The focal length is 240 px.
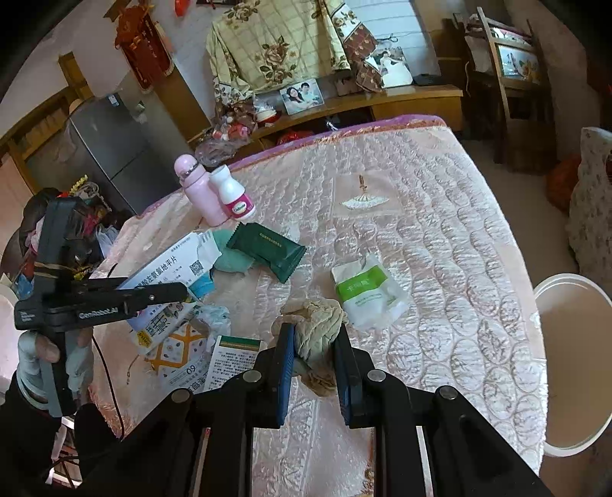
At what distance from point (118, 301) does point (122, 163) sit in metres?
2.146

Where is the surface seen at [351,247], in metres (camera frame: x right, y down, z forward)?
(0.051, -0.028, 0.284)

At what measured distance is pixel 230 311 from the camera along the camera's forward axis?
28.9 cm

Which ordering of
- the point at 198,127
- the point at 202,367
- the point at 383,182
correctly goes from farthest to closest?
the point at 198,127 > the point at 383,182 > the point at 202,367

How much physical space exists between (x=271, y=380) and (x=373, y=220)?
267 millimetres

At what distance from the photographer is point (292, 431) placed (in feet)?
0.546

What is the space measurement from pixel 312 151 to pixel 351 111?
3.186 ft

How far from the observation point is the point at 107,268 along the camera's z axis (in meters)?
0.749

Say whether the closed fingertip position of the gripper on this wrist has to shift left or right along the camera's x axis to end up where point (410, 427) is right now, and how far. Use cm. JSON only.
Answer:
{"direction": "right", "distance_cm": 2.6}

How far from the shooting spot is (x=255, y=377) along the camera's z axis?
75 mm

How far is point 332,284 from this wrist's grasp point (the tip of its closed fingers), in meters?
0.131

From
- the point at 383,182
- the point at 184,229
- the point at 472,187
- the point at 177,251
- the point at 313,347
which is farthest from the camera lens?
the point at 184,229

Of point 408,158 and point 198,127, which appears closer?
point 408,158

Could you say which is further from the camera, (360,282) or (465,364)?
(360,282)

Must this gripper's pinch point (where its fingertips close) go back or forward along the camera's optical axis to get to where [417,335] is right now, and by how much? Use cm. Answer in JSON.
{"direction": "forward", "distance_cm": 5.4}

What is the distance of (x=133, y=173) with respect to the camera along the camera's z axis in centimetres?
151.9

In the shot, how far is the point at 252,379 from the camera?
0.242ft

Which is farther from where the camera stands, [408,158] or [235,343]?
[408,158]

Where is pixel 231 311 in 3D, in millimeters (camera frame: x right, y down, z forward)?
(-99, 52, 288)

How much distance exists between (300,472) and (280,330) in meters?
0.138

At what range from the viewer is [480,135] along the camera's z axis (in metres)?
1.097

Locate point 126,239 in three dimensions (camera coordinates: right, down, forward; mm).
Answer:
(-853, -141, 852)

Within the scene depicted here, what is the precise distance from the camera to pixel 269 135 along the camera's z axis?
1.396 metres

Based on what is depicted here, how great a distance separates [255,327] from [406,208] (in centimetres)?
24.4

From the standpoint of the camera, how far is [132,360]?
0.302 m

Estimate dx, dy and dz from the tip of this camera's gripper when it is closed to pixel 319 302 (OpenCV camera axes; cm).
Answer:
(0.5, -1.9, -0.4)

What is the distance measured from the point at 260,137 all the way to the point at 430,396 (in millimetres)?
1616
